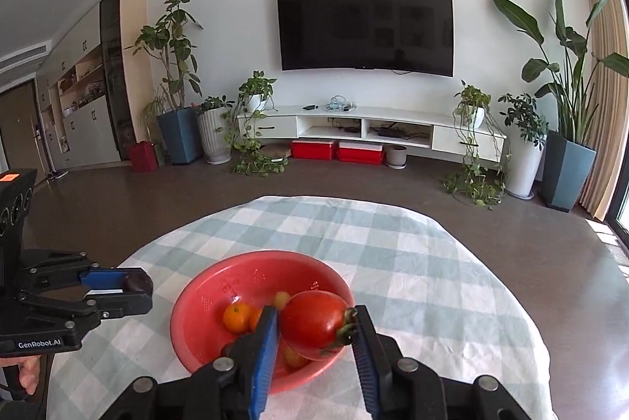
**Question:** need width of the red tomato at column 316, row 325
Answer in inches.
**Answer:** Somewhere near 1.2 inches.

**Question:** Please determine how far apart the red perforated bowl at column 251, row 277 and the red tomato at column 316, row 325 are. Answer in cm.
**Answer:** That's roughly 25.8 centimeters.

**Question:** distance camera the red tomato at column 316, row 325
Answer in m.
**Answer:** It's roughly 0.107 meters from the lens.

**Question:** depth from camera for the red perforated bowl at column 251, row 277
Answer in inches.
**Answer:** It's about 13.8 inches away.

